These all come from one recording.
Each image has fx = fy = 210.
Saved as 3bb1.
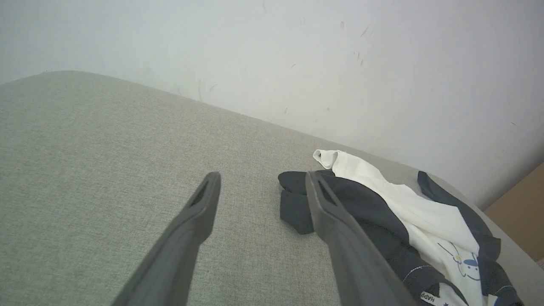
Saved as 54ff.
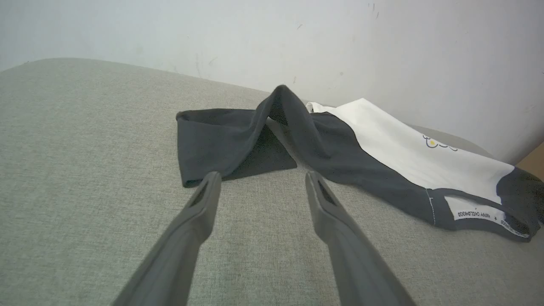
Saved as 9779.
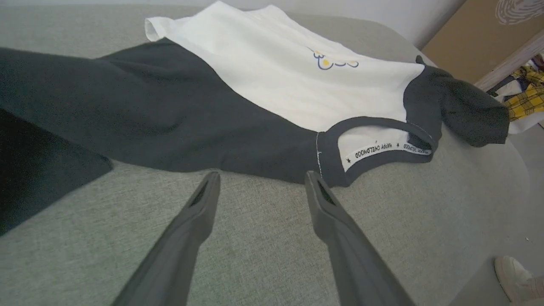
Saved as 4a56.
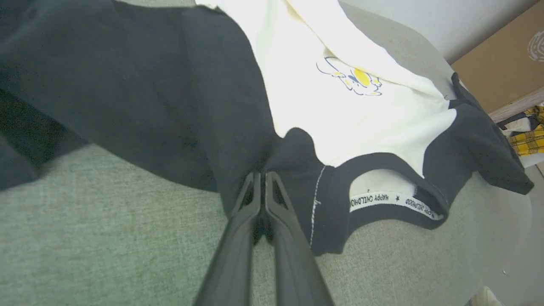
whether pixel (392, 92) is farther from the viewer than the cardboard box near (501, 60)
no
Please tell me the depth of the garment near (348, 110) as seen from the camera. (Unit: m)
0.201 metres
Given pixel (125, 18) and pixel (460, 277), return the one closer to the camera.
pixel (125, 18)
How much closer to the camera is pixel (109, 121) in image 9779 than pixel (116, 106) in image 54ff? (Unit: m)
0.112 metres
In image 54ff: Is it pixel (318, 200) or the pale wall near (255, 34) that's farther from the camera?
the pale wall near (255, 34)
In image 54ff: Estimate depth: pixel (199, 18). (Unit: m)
0.475 metres
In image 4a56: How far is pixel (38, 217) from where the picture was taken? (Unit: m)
0.095 metres
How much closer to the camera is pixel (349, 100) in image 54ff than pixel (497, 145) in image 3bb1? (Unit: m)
0.111 metres
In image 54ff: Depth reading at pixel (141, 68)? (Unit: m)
0.382 metres
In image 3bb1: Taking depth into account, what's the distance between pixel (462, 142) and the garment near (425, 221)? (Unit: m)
0.669 metres
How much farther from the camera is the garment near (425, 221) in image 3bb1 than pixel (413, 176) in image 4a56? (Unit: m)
0.090 metres
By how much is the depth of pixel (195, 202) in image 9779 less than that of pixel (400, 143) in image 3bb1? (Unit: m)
0.643 metres
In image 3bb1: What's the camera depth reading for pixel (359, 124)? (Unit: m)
0.677 metres
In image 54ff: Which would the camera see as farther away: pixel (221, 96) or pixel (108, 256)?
pixel (221, 96)
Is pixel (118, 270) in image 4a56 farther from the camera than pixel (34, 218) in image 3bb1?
no
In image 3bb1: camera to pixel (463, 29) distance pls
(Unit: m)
0.531 metres
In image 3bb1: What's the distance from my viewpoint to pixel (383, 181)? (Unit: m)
0.355 metres
